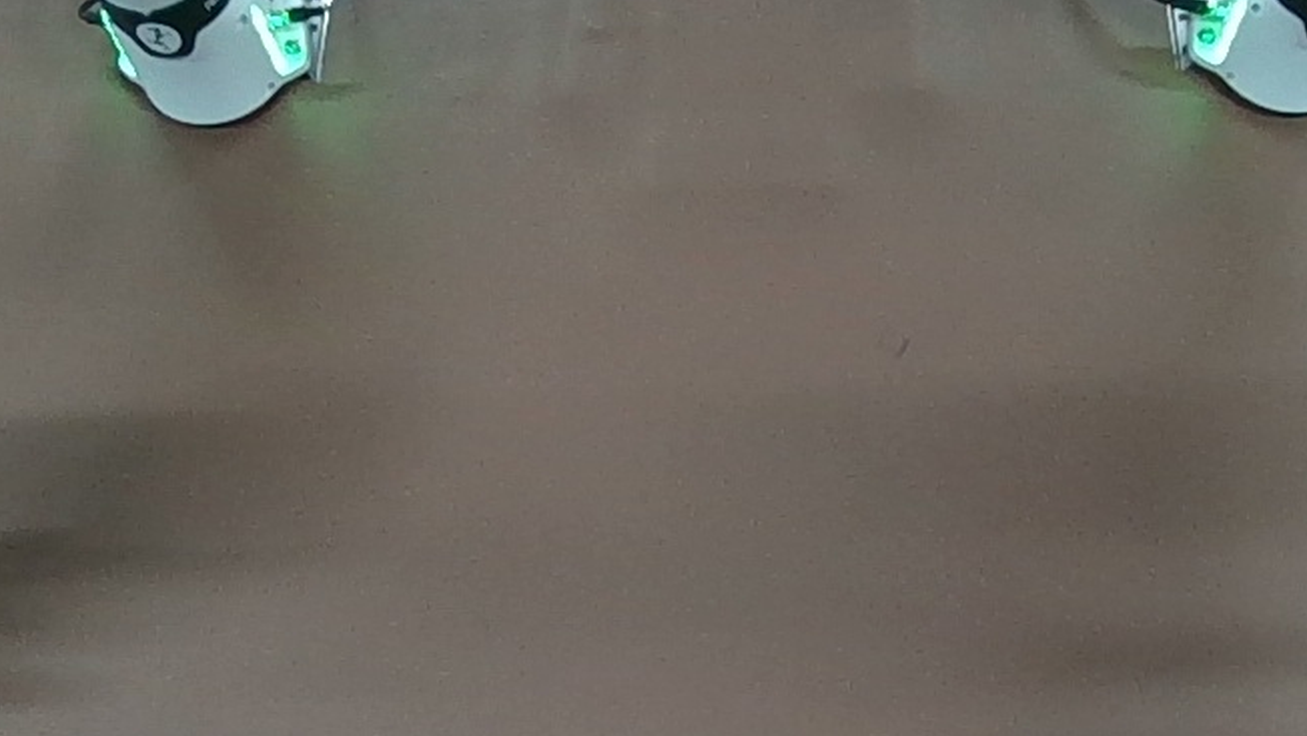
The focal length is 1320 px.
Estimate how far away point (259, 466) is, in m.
1.17
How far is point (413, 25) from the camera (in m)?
1.34
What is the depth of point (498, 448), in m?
1.18
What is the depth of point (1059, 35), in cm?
131.7
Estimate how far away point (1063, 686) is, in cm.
108.2
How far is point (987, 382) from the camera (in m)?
1.18
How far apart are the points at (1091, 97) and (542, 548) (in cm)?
69.1
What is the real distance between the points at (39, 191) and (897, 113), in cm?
83.2
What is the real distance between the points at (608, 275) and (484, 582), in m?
0.31
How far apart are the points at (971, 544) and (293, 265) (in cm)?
67.9
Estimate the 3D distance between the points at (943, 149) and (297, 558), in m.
0.71
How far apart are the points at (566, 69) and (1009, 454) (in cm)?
58.3
